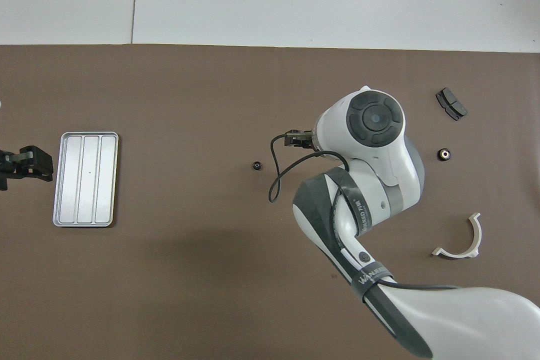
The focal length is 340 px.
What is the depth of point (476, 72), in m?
0.928
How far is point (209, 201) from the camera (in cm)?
87.0
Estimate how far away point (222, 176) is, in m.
0.883
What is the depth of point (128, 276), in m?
0.838
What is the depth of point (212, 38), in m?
0.935
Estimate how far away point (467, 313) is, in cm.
34.6
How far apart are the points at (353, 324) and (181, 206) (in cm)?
51.5
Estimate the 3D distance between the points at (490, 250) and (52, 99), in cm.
119.1
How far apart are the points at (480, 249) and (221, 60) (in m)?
0.828
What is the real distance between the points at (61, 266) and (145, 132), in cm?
38.8
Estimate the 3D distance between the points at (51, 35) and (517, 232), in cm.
133.0
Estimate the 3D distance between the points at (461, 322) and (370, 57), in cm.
75.7
